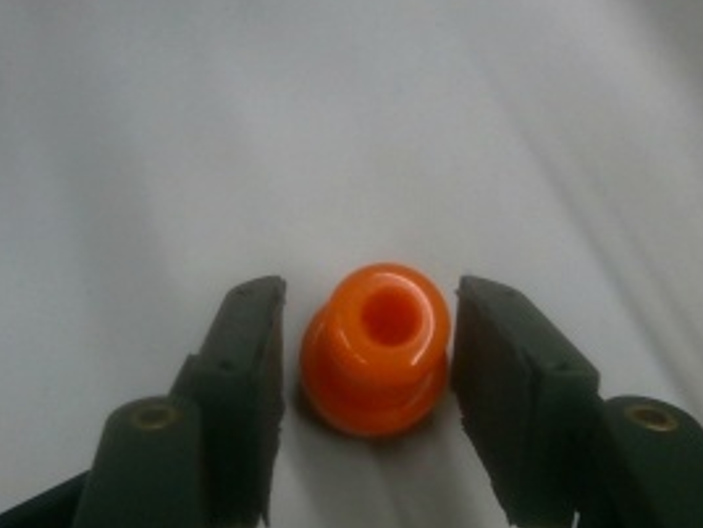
Prompt: Given 0.058 m, is pixel <119, 116> nearer the camera than that?
Response: No.

Prompt: Please identify which of pixel <643, 250> and pixel <672, 72> is nearest the camera.
Response: Pixel <643, 250>.

Prompt: How far into the scene is pixel <691, 376>, counting from the camera (m)?
Response: 0.119 m.

Prompt: Nearer to camera: pixel <242, 30>, or pixel <247, 442>?
Response: Pixel <247, 442>.

Prompt: How far off is pixel <22, 287> from whoever took this picture (m)?
Response: 0.116 m.

Prompt: Please determine how far apart pixel <242, 30> and pixel <119, 116> are. In m, please.
Response: 0.039 m.

